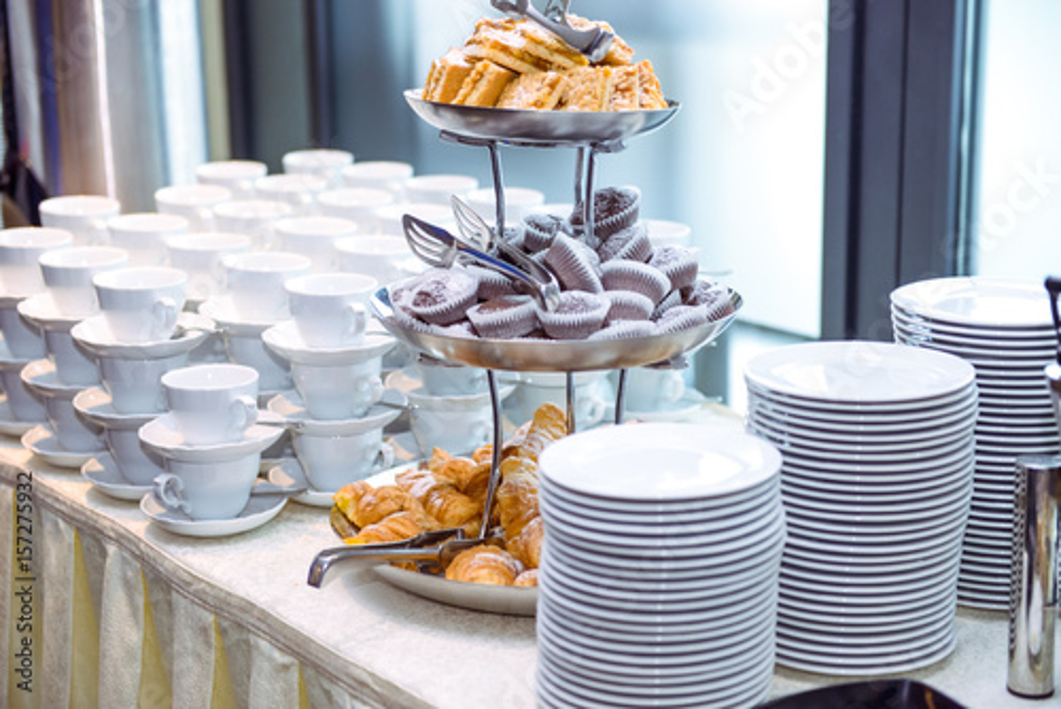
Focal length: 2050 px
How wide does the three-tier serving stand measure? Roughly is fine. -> 0.4 m
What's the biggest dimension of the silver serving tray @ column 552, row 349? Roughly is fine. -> 0.3 m
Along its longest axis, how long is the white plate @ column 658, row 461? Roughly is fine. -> 0.2 m
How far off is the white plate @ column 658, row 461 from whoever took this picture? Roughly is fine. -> 1.6 m
